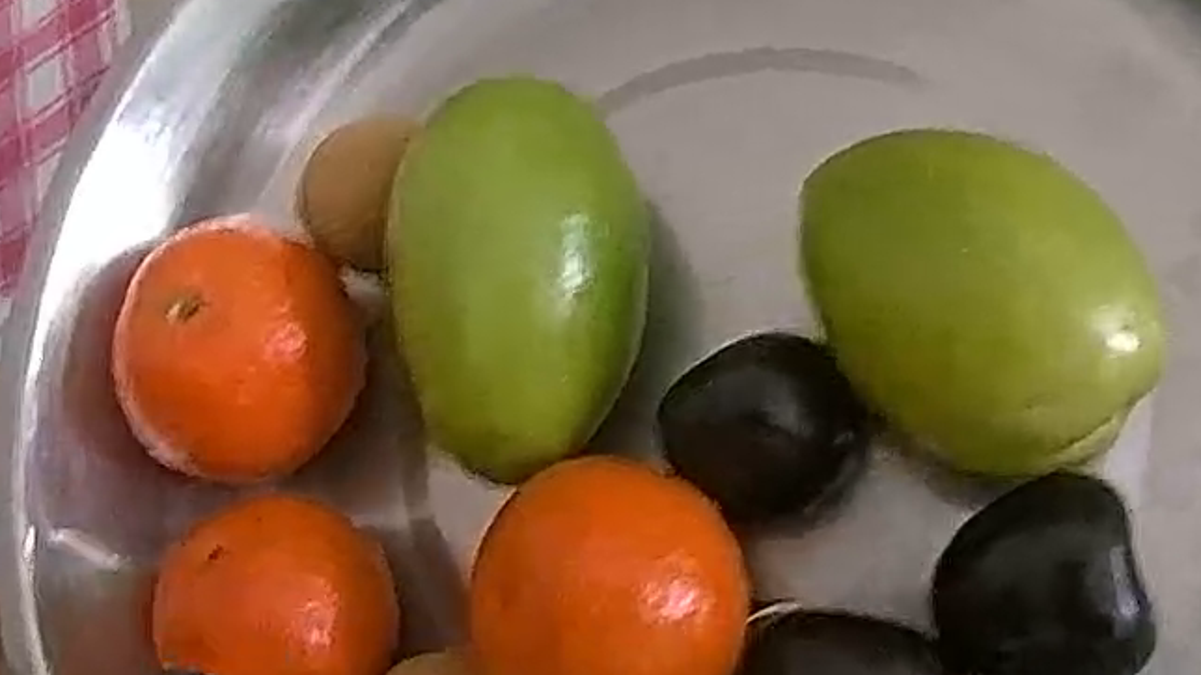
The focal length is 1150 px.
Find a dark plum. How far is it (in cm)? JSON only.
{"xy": [1041, 605], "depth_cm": 13.0}
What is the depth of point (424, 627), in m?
0.166
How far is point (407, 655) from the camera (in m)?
0.166
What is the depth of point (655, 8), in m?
0.187
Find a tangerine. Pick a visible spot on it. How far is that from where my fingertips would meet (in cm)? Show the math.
Where the fingertips would meet: at (717, 673), depth ≈ 12.9 cm
Tangerine: at (605, 588), depth ≈ 13.0 cm
Ahead = object depth - fingertip depth = 13.0 - 12.9 = 0.1 cm
Right of the fingertips ≈ -1.3 cm
Down from the fingertips ≈ -1.0 cm
Distance = √(ahead² + right² + down²) = √(0.1² + (-1.3)² + (-1.0)²) = 1.6 cm
